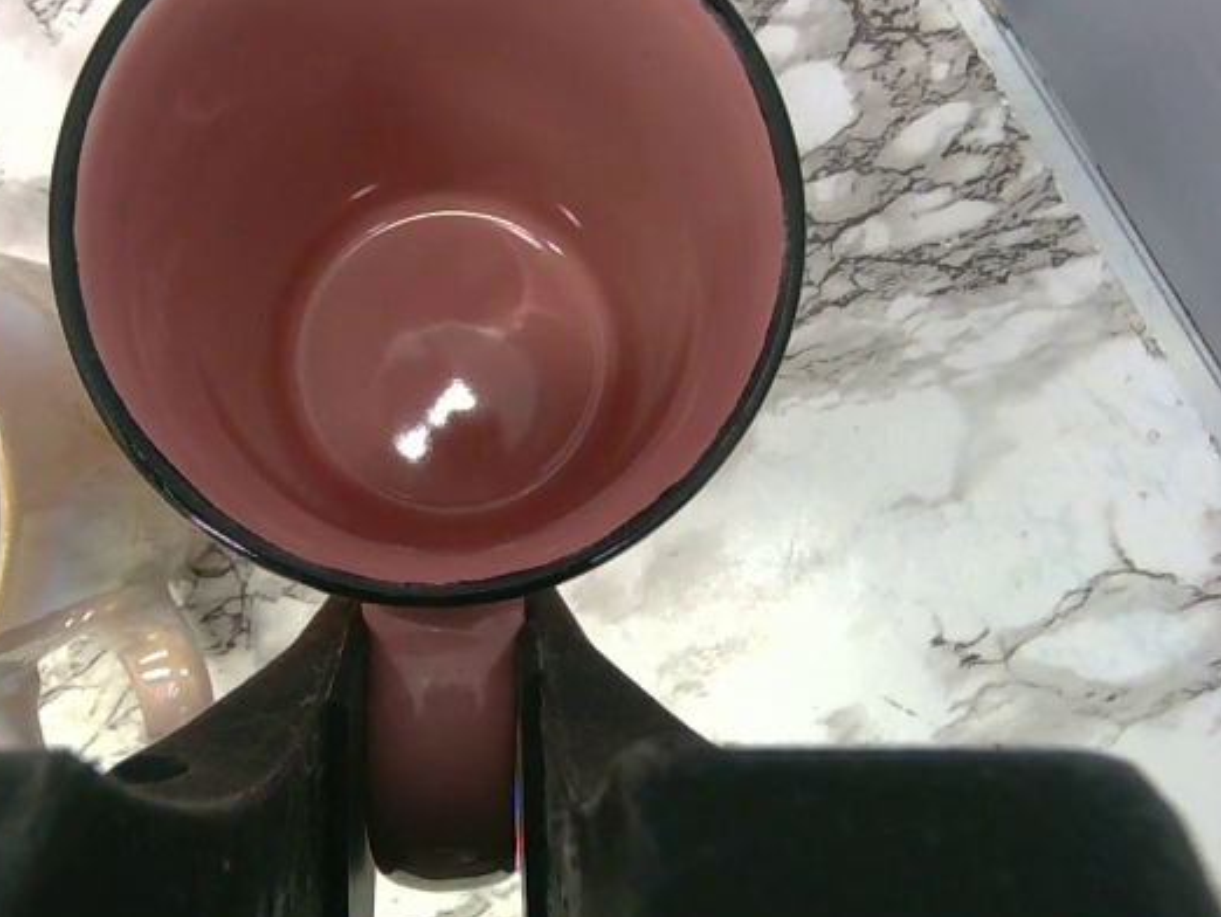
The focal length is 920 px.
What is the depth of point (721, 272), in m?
0.12
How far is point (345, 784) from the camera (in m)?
0.10
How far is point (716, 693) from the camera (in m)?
0.25
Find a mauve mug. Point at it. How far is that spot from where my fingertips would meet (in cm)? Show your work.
Where the fingertips would meet: pixel (462, 590), depth ≈ 14.9 cm
Mauve mug: pixel (426, 204), depth ≈ 14.7 cm
Ahead = object depth - fingertip depth = 14.7 - 14.9 = -0.2 cm
Right of the fingertips ≈ -0.6 cm
Down from the fingertips ≈ -6.2 cm
Total distance = sqrt(ahead^2 + right^2 + down^2) = sqrt((-0.2)^2 + (-0.6)^2 + (-6.2)^2) = 6.2 cm
